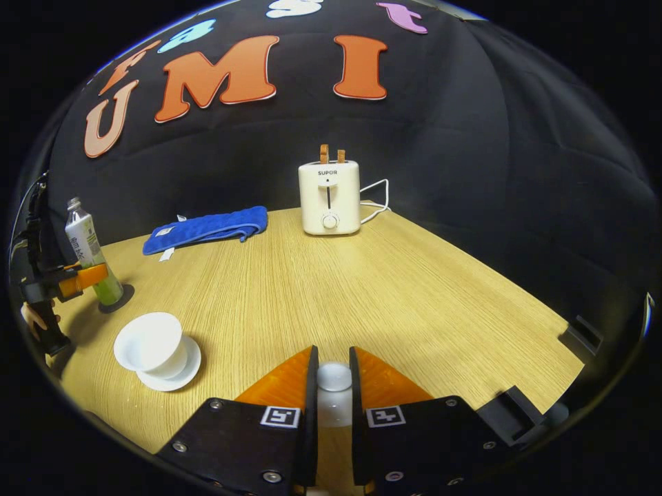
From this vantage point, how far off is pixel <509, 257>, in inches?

approx. 26.5 inches

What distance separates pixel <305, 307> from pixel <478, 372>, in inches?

approx. 8.6 inches

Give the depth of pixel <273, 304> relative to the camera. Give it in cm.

approx. 27.4 centimeters

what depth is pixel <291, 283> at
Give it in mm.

approx. 323 millimeters

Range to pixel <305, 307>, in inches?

approx. 10.5 inches

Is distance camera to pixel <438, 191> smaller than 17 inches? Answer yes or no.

no

